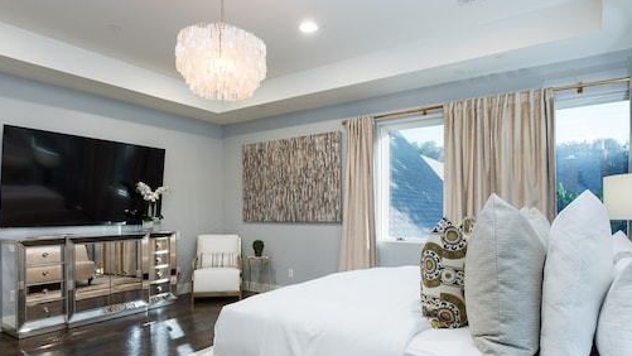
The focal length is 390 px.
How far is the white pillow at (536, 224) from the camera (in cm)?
187.9
